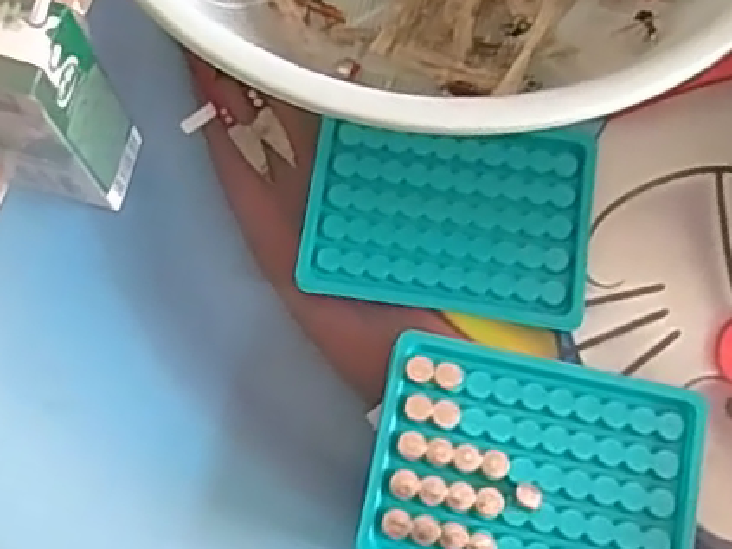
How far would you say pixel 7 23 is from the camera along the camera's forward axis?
0.338 metres

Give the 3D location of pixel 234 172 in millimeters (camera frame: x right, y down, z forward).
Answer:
(-64, -50, 464)

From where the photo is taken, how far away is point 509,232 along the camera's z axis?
45.1 centimetres

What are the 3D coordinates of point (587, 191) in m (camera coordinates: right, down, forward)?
(0.103, -0.039, 0.455)

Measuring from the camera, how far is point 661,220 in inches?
18.27

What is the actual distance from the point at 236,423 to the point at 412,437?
0.083 m

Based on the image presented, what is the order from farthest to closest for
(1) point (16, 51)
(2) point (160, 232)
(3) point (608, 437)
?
(2) point (160, 232), (3) point (608, 437), (1) point (16, 51)

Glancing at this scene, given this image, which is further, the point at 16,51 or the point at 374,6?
the point at 374,6

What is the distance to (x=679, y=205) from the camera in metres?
0.465

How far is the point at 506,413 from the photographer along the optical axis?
410mm

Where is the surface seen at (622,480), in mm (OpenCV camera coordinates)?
(105, 84, 405)

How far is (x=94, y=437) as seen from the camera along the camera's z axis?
1.399 feet

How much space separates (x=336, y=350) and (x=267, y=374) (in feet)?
0.108

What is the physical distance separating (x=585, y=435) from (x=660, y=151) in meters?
0.151

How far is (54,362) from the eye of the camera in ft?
1.408

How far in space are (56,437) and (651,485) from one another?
0.833 ft

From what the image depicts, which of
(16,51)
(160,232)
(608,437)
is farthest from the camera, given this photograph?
(160,232)

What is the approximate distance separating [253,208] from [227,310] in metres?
0.051

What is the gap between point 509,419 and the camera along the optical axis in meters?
0.409

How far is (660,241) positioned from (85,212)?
27.3 centimetres

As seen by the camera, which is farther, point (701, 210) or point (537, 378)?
point (701, 210)

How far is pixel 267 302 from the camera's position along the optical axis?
1.447 feet
